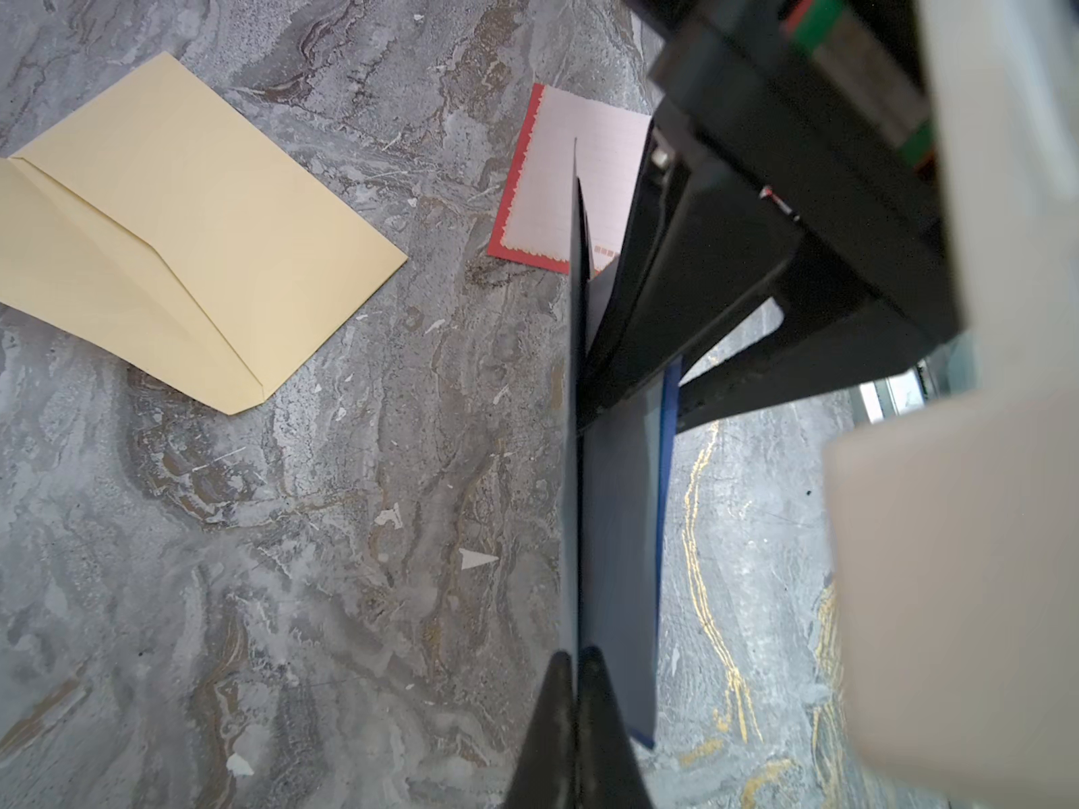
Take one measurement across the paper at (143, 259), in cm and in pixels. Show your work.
True size ≈ 15.0 cm
Endpoints: (78, 335), (255, 129)
Size in the image = √((255 - 78)² + (335 - 129)²) = 272 px
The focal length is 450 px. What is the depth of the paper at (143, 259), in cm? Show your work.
Distance from the camera = focal length · true size / size in the image = 450 · 15.0 / 272 = 24.8 cm
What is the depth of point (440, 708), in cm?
21.5
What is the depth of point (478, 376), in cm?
25.5
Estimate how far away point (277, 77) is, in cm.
29.7
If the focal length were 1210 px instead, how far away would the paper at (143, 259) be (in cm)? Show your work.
Distance from the camera = focal length · true size / size in the image = 1210 · 15.0 / 272 = 66.7 cm
